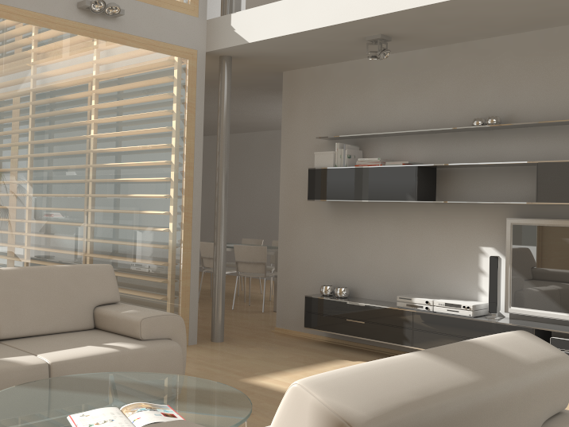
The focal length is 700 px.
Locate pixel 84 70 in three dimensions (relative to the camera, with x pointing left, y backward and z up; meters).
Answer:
(1.60, -5.58, 1.15)

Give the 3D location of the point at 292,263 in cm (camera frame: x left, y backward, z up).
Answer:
(-8, -719, -51)

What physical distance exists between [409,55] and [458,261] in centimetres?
187

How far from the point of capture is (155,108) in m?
6.09

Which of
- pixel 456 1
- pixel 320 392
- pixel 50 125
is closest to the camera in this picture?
pixel 320 392

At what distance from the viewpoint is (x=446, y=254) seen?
599 centimetres

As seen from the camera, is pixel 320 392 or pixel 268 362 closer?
pixel 320 392

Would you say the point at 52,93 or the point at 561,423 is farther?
the point at 52,93

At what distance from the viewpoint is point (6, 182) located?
5.13 m

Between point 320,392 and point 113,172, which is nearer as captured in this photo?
point 320,392

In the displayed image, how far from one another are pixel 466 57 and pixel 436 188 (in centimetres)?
112

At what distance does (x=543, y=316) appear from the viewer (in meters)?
5.32

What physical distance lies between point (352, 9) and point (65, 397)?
3531mm

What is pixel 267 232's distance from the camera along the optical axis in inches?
503

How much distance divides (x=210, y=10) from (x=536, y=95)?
6129 mm

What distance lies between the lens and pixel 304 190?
279 inches

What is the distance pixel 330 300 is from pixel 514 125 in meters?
2.25

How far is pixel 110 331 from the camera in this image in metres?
4.54

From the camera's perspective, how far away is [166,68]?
6166 millimetres

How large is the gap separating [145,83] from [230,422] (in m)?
3.80

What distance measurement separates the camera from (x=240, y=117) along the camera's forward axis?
1102cm

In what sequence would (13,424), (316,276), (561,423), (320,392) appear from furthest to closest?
(316,276) > (13,424) > (561,423) > (320,392)

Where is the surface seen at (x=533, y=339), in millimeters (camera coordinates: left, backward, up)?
(-861, -2475, -436)
